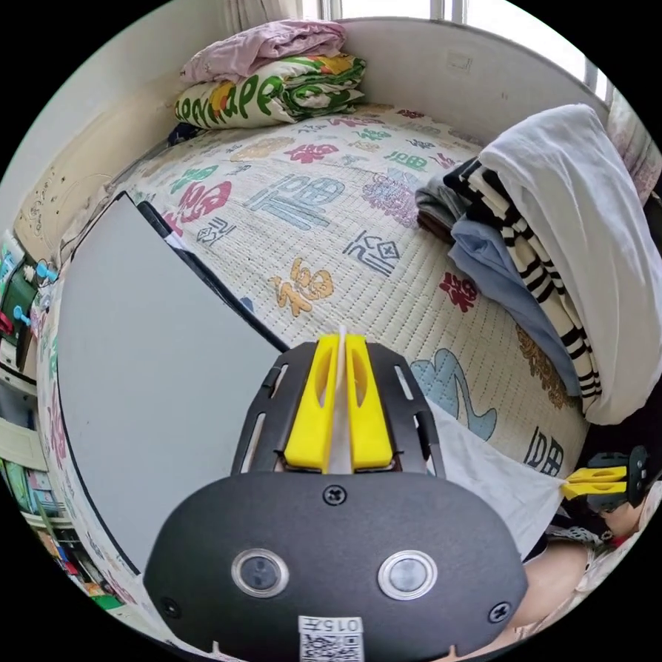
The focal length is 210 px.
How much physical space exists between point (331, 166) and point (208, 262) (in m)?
0.411

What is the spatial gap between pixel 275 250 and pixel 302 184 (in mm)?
228

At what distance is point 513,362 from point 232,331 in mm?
423

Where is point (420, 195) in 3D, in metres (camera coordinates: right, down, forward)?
(0.162, -0.247, 0.312)

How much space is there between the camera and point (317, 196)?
1.319 ft

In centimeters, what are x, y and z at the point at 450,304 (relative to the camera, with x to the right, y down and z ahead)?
(18.4, -4.1, 28.7)

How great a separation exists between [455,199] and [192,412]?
1.570 ft

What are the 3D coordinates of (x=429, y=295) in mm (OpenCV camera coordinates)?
(150, -54, 294)

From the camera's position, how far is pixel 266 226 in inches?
14.61

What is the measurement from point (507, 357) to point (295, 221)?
442mm

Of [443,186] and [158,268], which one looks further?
[158,268]

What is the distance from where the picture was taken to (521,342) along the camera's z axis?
256 millimetres

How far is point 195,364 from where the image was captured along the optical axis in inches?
9.90

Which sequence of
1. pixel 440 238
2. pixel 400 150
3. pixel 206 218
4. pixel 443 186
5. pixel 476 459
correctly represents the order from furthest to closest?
pixel 400 150 → pixel 206 218 → pixel 440 238 → pixel 443 186 → pixel 476 459

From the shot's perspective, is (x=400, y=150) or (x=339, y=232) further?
(x=400, y=150)

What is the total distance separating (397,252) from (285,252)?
19.0 cm

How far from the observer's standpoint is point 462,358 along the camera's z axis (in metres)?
0.257

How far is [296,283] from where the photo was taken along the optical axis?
1.022 feet

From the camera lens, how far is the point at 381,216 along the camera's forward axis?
364 mm

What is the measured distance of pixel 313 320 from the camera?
286 millimetres

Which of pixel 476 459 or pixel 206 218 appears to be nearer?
pixel 476 459

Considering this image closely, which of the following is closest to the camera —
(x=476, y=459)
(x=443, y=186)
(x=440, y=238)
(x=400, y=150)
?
(x=476, y=459)

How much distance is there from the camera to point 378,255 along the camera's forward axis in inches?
12.80
